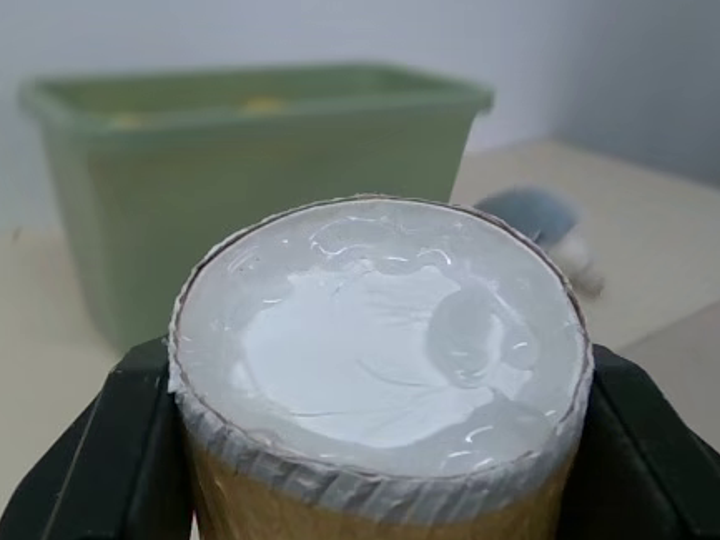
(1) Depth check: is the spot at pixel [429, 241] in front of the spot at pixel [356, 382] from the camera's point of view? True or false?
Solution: False.
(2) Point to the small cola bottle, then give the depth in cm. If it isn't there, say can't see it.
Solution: can't see it
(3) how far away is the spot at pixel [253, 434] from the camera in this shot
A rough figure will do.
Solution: 6 cm.
